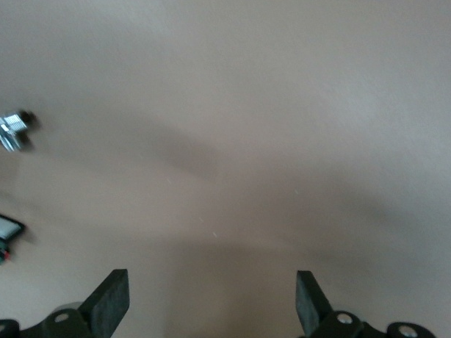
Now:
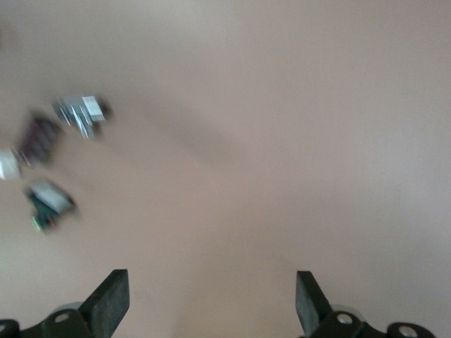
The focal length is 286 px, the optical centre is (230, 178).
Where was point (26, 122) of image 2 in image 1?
out of view
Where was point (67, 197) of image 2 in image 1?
[12, 219]
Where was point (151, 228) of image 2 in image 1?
[111, 234]
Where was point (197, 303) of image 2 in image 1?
[178, 300]
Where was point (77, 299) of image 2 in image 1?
hidden
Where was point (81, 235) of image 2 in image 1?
[39, 257]
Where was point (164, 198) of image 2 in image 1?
[117, 199]
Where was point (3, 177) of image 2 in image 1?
out of view
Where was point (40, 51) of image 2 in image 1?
out of view
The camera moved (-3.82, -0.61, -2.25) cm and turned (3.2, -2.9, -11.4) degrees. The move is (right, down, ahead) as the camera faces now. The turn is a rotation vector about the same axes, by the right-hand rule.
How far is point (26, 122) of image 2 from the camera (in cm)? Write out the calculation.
In image 1: out of view, so can't triangulate
Estimated depth ≈ 37.0 cm
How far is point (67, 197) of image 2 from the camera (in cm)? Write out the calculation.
In image 1: (12, 219)
Lens distortion: small
Without the rotation = (12, 219) rotated by (-3.2, 2.9, 11.4) degrees = (28, 192)
Parallax in x = 28 - 67 = -39 px
Pixels from centre = 28 - 230 = -202 px
Depth = (focal length · move right - pixels from centre · move ahead) / parallax = (286 · (-3.82) - (-202) · (-2.25)) / (-39) = (-1092.52 - 454.5) / (-39) = -1547.02 / (-39) = 39.7 cm
